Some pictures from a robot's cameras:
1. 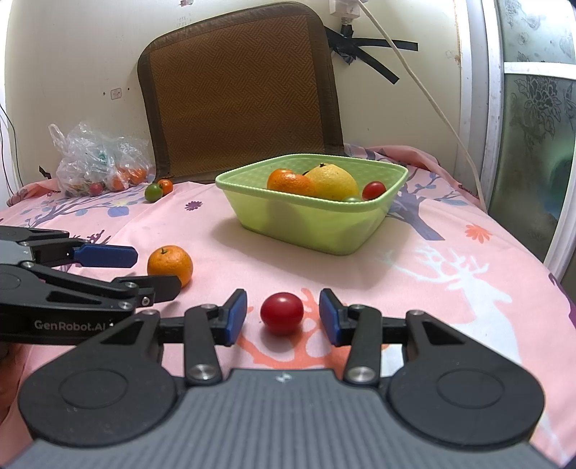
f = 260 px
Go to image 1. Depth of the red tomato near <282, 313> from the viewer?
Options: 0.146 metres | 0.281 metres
0.146 metres
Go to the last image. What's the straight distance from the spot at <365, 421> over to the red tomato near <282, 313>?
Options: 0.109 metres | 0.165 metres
0.109 metres
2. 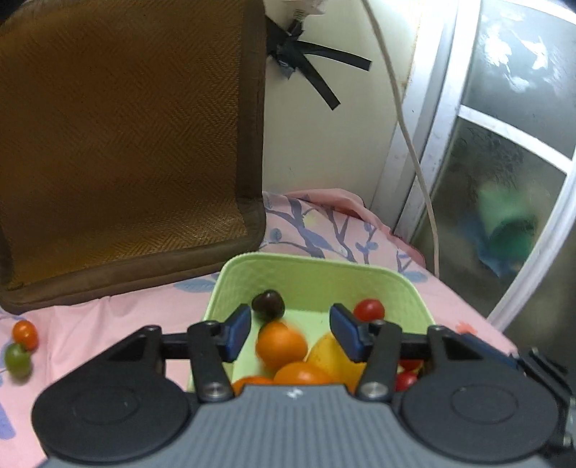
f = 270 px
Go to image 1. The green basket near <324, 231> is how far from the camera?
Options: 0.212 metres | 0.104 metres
0.212 metres
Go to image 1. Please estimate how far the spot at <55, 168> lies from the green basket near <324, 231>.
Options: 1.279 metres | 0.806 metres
0.806 metres
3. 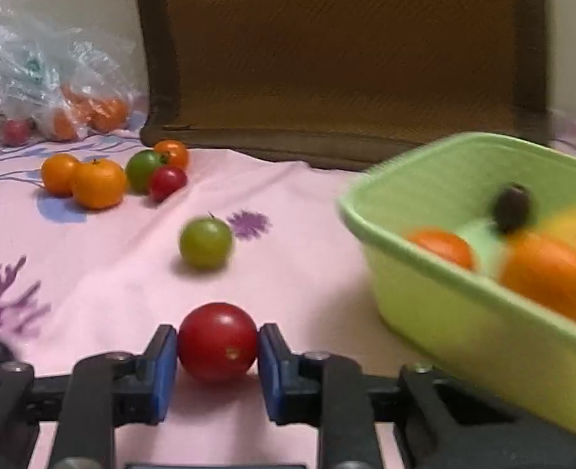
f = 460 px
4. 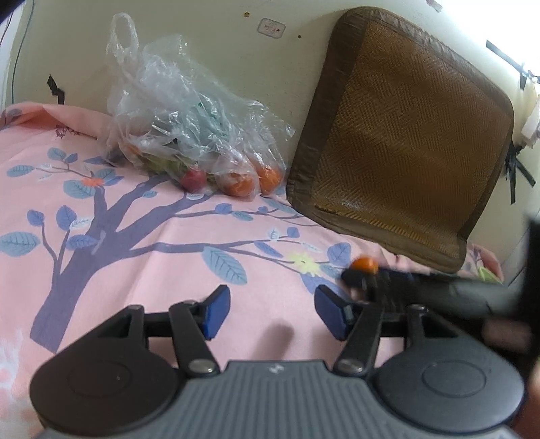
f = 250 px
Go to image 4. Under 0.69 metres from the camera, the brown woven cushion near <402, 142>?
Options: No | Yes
Yes
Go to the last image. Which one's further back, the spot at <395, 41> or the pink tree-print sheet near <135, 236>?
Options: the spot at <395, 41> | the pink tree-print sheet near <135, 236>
the spot at <395, 41>
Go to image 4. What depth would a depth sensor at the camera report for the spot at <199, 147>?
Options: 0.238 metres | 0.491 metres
0.238 metres
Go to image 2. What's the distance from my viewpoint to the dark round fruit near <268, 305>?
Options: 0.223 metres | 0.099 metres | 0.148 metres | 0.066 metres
0.223 metres
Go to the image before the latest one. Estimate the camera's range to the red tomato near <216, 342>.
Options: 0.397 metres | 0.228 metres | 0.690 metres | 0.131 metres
0.131 metres
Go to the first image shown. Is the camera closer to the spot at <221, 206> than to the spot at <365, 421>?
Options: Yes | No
No
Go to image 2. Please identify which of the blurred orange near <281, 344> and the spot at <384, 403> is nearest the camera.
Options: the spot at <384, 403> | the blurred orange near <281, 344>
the spot at <384, 403>
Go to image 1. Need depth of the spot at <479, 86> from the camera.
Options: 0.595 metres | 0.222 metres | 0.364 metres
0.364 metres
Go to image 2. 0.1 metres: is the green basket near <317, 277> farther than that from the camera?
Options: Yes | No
Yes
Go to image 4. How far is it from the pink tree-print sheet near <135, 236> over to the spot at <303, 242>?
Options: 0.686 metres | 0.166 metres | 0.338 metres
0.166 metres
